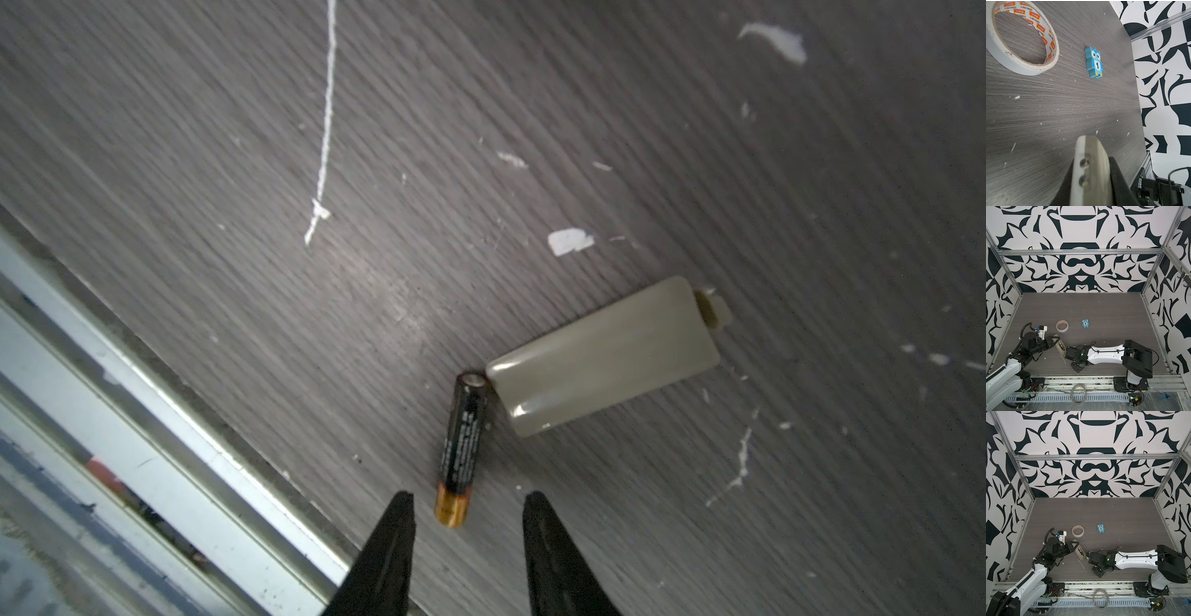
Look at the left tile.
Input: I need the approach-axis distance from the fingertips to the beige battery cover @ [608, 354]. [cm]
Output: 1.4 cm
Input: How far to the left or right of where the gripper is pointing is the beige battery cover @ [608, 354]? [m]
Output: 0.037 m right
